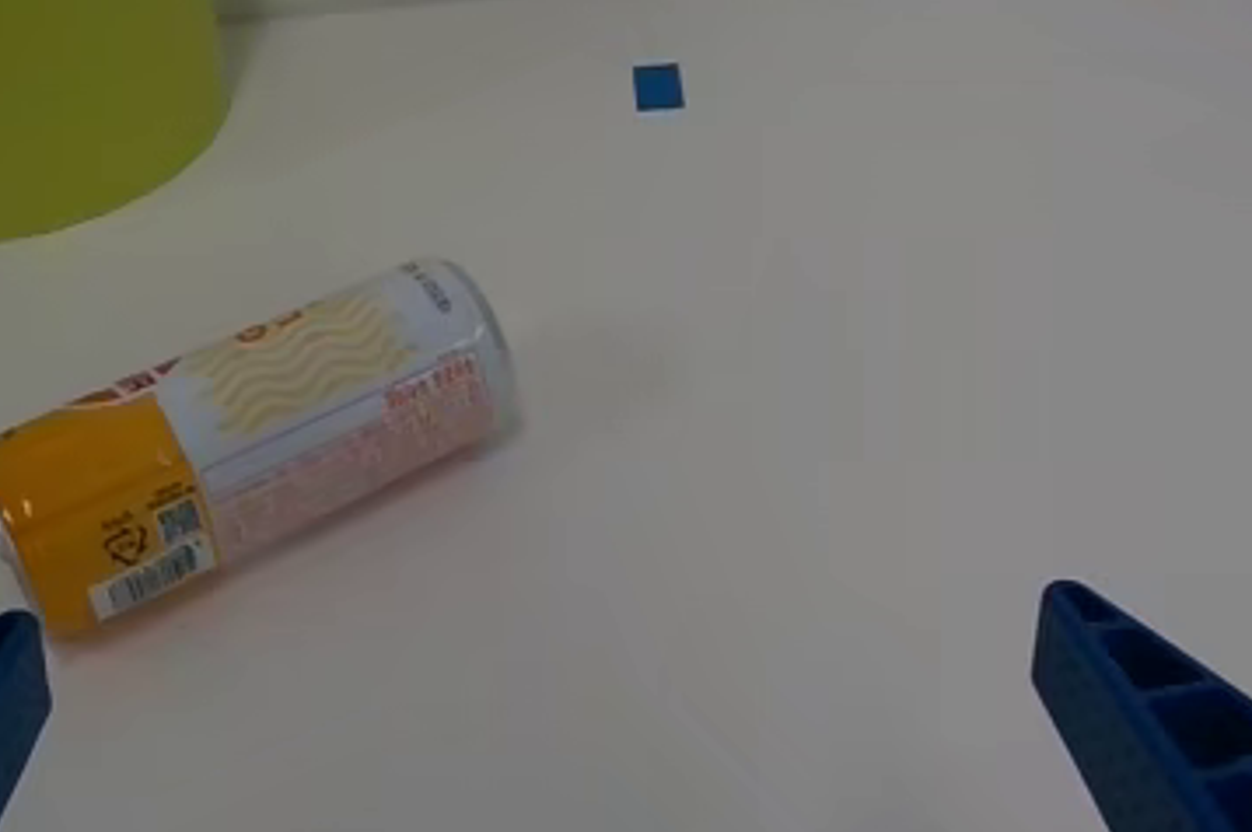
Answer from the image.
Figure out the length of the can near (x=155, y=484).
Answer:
Estimated 13.1 cm.
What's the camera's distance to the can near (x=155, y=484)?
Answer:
Looks like 32.4 cm.
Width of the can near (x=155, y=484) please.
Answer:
5.3 cm
